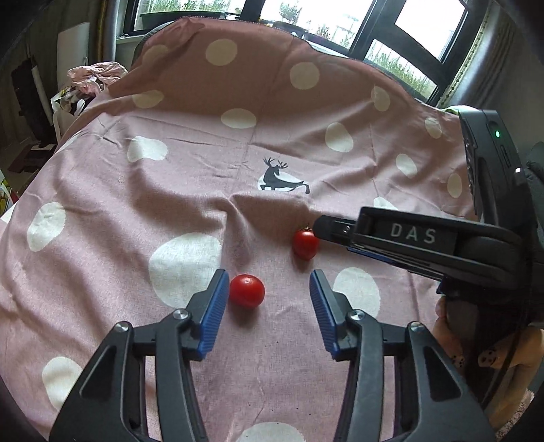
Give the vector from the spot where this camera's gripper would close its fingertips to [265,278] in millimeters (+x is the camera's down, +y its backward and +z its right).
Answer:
(19, -64, -6)

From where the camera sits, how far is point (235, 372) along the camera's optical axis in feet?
0.429

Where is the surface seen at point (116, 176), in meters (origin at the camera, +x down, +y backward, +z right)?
(-0.057, -0.202, -0.194)

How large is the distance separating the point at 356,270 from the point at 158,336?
221 mm

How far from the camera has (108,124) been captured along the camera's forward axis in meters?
0.244

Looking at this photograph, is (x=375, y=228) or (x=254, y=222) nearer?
(x=375, y=228)

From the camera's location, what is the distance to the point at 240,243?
0.191m

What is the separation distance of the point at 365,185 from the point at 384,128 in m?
0.197

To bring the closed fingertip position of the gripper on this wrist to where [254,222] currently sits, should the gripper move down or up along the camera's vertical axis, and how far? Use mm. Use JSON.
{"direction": "up", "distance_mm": 35}

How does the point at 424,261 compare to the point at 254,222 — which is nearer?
the point at 424,261

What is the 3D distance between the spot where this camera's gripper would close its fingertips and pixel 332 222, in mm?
57

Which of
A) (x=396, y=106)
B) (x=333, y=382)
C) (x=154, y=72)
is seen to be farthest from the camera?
(x=396, y=106)

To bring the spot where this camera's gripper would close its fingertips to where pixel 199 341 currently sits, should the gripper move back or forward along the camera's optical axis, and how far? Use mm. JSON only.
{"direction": "back", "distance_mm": 62}

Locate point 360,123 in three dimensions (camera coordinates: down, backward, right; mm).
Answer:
(-214, -388, 190)

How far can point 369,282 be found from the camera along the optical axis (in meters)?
0.224

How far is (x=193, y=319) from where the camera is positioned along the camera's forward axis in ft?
0.251

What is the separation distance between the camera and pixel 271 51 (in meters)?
0.330

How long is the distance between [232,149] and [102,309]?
26.4 centimetres

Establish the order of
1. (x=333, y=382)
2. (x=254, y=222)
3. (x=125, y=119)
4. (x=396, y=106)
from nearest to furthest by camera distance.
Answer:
(x=333, y=382) → (x=254, y=222) → (x=125, y=119) → (x=396, y=106)

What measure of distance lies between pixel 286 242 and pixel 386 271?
140 millimetres

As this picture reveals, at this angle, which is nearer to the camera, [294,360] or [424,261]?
[424,261]

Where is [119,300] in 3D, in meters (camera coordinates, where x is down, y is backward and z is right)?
(0.064, -0.127, -0.124)

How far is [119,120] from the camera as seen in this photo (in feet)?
0.850

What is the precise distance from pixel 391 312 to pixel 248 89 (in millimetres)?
453

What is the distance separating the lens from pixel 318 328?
0.576 ft

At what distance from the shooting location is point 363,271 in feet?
0.761

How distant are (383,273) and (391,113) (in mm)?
410
